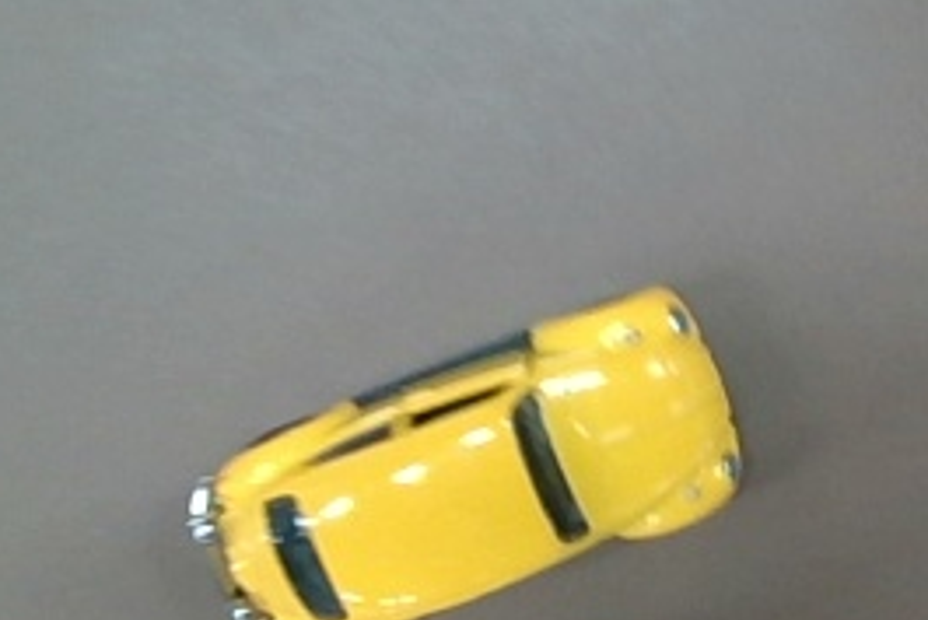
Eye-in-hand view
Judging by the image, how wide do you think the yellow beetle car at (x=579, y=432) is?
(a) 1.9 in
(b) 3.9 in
(a) 1.9 in
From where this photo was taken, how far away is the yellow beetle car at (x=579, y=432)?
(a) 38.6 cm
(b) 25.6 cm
(b) 25.6 cm
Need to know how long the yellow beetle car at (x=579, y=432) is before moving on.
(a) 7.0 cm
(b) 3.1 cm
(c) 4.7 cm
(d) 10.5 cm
(d) 10.5 cm
